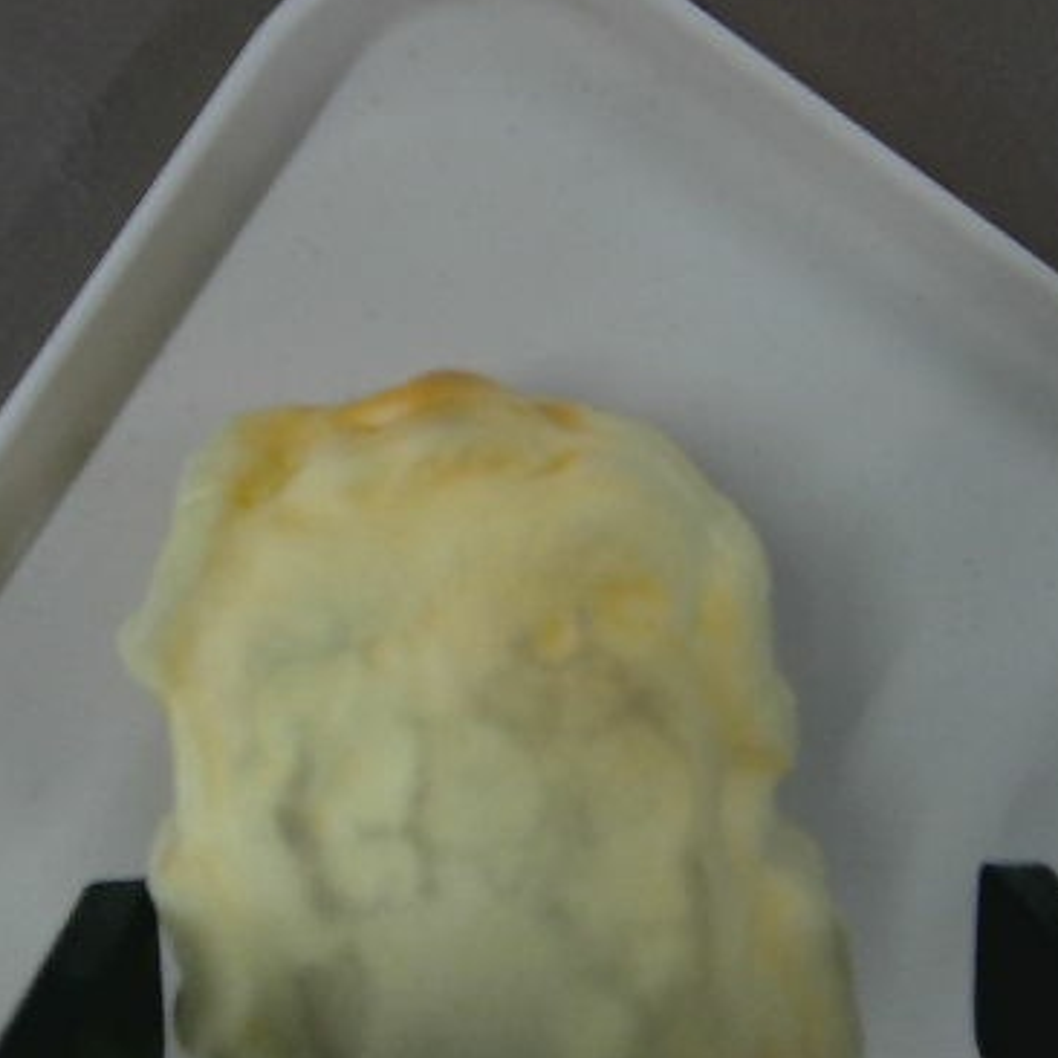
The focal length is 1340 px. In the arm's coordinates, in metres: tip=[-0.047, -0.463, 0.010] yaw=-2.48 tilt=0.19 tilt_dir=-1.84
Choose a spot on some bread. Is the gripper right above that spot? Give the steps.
Bread: pixel (475, 862)
Going straight down, the gripper lands at: (561, 909)
Error right in the picture ≈ -0.016 m
Error up in the picture ≈ 0.016 m
Picture right, in the arm's axes = (cos(yaw), sin(yaw)) = (cos(-2.48), sin(-2.48)) = (-0.789, -0.614)
Picture up, in the arm's axes = (-sin(yaw), cos(yaw)) = (0.614, -0.789)
Move = error right * picture right + error up * picture up = -0.016 * (-0.789, -0.614) + 0.016 * (0.614, -0.789) = (0.022, -0.003) m
New position = tip + move = (-0.047, -0.463) + (0.022, -0.003) = (-0.025, -0.466) m
Distance to move = sqrt(0.022^2 + (-0.003)^2) = 0.022 m
Lined up (within 0.02 m)? 0.022 >= 0.02, so no
